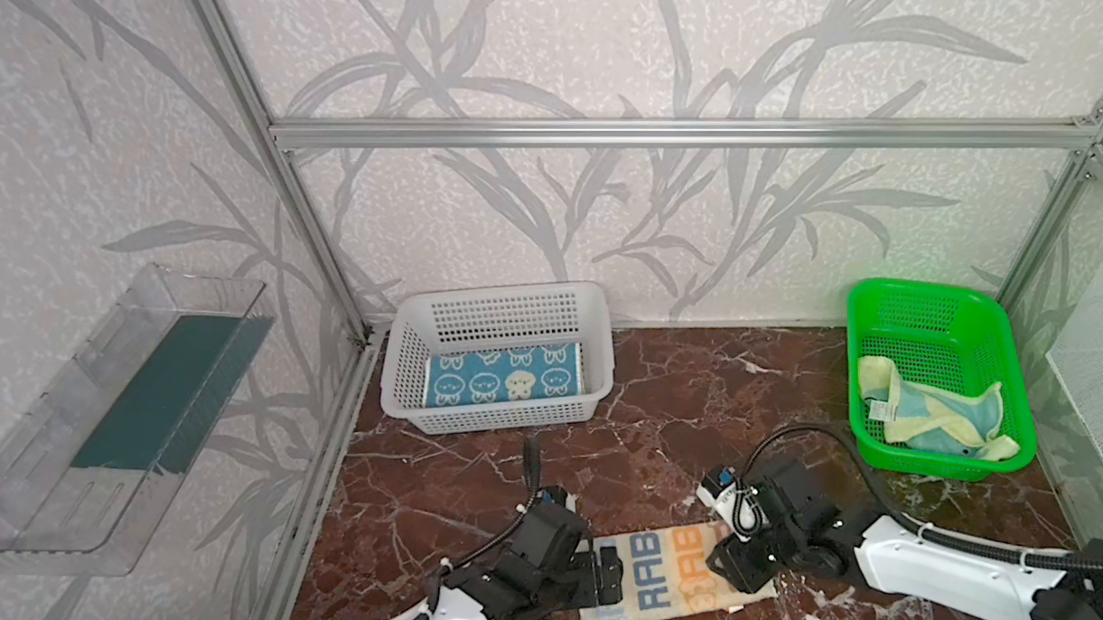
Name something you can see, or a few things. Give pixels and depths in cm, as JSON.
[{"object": "blue bunny pattern towel", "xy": [521, 372], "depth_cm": 114.6}, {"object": "white plastic perforated basket", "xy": [539, 354], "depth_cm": 117.1}]
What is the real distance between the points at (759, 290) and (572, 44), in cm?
53.6
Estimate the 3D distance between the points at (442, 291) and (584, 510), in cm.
50.6
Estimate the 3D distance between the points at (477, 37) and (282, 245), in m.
0.449
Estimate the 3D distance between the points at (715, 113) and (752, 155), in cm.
8.9
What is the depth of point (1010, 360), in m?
1.065
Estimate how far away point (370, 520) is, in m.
0.987
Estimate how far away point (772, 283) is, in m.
1.223
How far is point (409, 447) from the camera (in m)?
1.074
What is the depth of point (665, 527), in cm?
97.3
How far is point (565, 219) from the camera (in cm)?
111.0
